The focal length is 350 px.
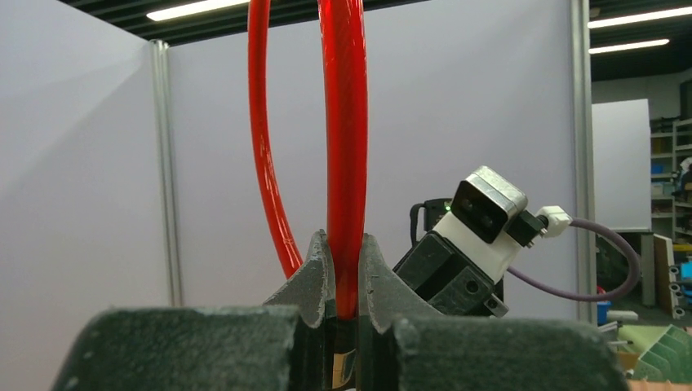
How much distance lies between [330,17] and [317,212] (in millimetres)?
799

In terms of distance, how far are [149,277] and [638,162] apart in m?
4.25

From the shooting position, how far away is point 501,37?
750 millimetres

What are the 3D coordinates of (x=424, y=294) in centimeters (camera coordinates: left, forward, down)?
(-4.9, 24.0, 6.5)

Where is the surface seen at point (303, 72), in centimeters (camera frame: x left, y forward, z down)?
(11.9, 86.3, -31.1)

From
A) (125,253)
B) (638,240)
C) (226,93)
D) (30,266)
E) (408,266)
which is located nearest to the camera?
(408,266)

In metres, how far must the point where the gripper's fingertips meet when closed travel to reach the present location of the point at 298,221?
0.76

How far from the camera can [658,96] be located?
15.369ft

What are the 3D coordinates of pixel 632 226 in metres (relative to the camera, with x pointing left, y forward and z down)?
(-2.797, 3.478, 0.273)

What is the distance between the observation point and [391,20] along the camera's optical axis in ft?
2.64

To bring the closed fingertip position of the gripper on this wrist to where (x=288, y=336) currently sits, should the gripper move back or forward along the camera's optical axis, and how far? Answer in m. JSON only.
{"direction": "back", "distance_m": 0.116}

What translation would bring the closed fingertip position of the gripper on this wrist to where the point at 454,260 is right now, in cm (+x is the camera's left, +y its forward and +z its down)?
(-7.1, 9.1, 2.5)

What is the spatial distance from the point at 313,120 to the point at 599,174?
3.71m

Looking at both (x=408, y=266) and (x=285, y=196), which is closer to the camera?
(x=408, y=266)

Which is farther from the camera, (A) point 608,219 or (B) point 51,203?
(A) point 608,219

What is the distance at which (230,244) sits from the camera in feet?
3.11

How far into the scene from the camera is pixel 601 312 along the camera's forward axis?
2947mm

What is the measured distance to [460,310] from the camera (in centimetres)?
22.4

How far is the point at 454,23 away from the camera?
77.2cm

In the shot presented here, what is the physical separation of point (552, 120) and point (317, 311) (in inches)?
31.94

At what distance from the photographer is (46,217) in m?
0.68

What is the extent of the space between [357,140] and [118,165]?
3.034ft

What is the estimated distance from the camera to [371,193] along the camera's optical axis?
840 mm

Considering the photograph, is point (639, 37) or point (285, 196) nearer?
point (285, 196)

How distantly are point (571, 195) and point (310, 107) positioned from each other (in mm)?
618

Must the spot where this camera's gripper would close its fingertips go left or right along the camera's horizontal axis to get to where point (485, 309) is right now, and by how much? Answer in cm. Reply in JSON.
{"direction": "right", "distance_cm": 8.8}

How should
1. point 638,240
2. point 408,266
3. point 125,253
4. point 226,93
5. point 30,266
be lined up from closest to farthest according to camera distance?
point 408,266 → point 30,266 → point 125,253 → point 226,93 → point 638,240
